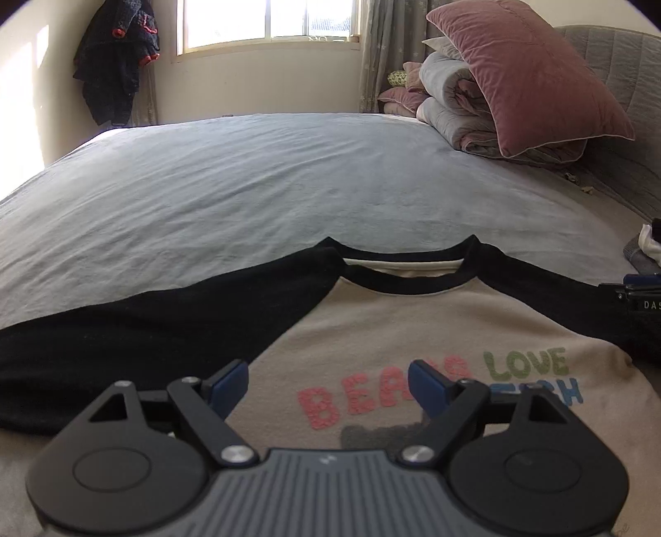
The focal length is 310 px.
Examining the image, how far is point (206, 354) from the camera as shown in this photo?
0.185 meters

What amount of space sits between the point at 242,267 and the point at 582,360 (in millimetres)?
300

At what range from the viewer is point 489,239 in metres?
0.334

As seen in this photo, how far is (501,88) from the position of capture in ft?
1.725

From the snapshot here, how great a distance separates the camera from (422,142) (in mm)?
738

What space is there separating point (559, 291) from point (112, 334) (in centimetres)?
40.4

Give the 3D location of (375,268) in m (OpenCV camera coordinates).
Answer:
(0.041, -0.020, 0.266)

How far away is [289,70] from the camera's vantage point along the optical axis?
5.875ft

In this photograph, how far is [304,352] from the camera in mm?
191

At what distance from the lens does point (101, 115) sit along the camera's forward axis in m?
1.365

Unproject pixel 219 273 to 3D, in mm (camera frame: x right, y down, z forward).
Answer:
(-96, -16, 262)

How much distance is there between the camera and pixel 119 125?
4.947ft

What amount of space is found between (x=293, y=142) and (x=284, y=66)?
5.550 feet

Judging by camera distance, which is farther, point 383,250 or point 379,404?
point 383,250

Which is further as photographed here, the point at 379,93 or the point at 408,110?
the point at 379,93

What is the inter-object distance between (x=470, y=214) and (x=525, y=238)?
84 mm

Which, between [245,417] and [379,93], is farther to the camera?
[379,93]
